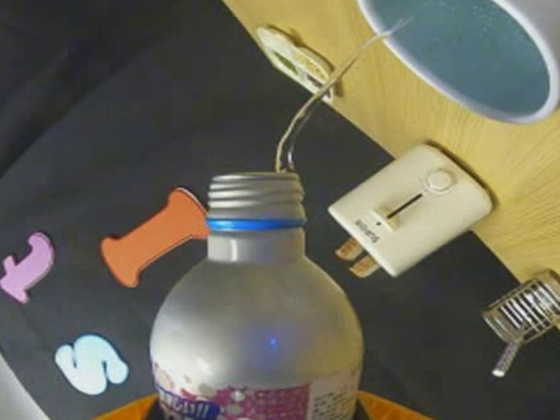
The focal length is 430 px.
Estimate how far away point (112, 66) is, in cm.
79.1
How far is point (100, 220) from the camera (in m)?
0.86
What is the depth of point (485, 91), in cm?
10.7
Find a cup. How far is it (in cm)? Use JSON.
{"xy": [537, 9], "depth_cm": 6.1}
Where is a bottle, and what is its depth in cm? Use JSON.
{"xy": [260, 347], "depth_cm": 10.0}
